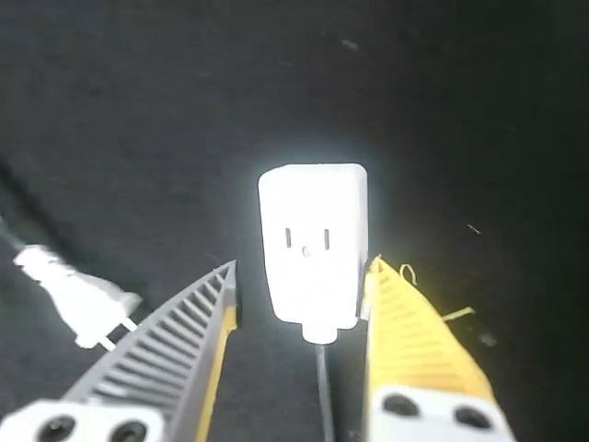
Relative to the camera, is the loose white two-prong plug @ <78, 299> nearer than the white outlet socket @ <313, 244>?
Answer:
no
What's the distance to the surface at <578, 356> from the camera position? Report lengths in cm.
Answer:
14cm
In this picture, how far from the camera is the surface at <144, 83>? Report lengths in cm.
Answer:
14cm
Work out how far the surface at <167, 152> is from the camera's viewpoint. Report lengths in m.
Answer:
0.15m
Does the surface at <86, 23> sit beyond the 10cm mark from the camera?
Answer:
yes
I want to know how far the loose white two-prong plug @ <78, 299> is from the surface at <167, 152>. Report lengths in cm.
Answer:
6cm
